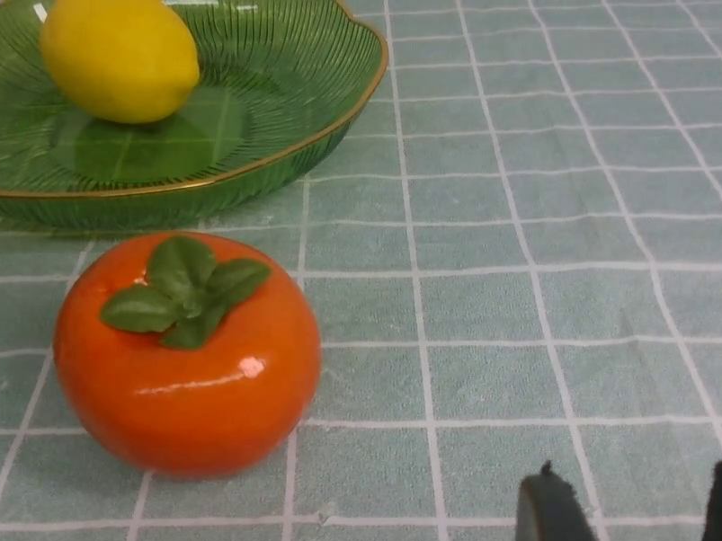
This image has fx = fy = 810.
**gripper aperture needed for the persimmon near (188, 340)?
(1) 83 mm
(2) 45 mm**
1

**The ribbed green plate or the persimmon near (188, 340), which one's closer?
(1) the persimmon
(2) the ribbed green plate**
1

